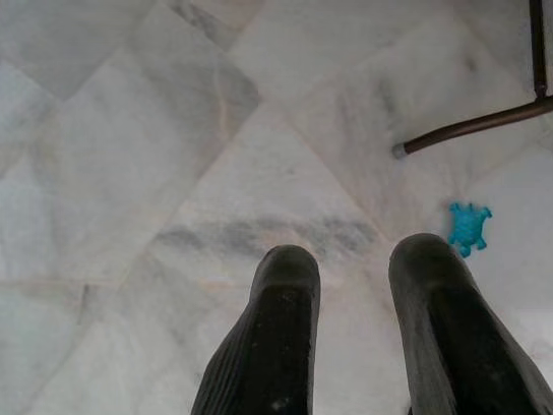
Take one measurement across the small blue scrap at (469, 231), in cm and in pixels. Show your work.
Real size: about 8.5 cm
Opposite edges: (469, 255), (470, 204)
Size in pixels = sqrt((470 - 469)^2 + (255 - 204)^2) = 51 px
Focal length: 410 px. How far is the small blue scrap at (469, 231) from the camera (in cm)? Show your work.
Depth = focal length * real size / size in pixels = 410 * 8.5 / 51 = 68.3 cm
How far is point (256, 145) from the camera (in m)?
0.751
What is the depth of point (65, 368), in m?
0.695
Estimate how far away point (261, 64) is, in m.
0.801
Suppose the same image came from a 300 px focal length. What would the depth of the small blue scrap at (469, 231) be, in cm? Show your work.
Depth = focal length * real size / size in pixels = 300 * 8.5 / 51 = 50.0 cm
